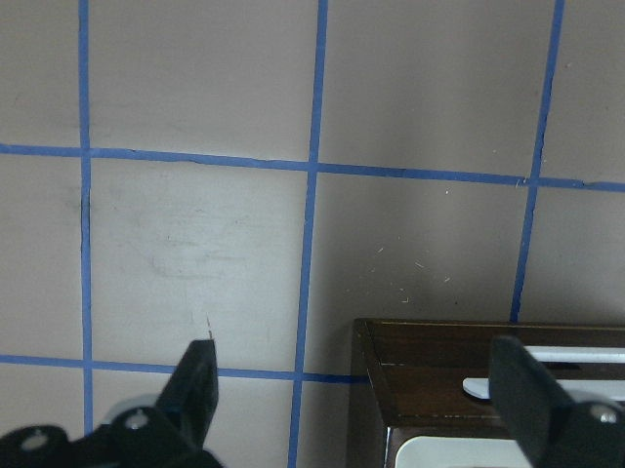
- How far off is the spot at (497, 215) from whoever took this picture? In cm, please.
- 49.2 centimetres from the camera.
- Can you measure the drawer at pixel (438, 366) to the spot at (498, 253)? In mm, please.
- They're about 158 millimetres apart.
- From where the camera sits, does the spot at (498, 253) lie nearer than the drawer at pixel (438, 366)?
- no
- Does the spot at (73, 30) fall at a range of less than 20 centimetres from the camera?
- no
